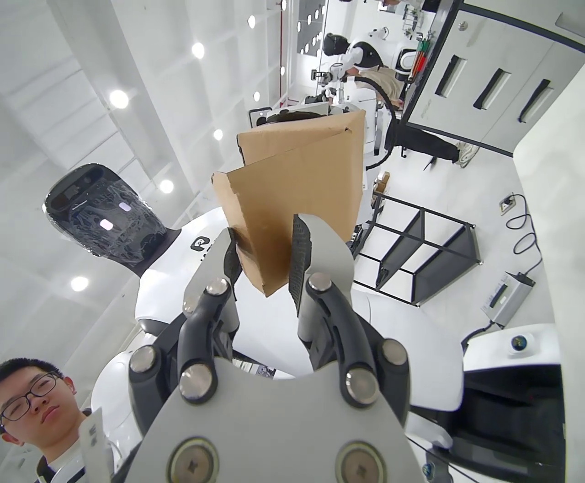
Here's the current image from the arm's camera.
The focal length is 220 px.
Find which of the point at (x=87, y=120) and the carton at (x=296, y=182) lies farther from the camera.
point at (x=87, y=120)
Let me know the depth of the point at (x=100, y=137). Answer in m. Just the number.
3.363
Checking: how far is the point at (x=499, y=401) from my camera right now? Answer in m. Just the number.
0.581
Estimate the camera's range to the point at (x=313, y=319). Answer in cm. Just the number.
8.5
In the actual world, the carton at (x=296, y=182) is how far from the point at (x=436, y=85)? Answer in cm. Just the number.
88.3
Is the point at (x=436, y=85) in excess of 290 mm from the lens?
Yes
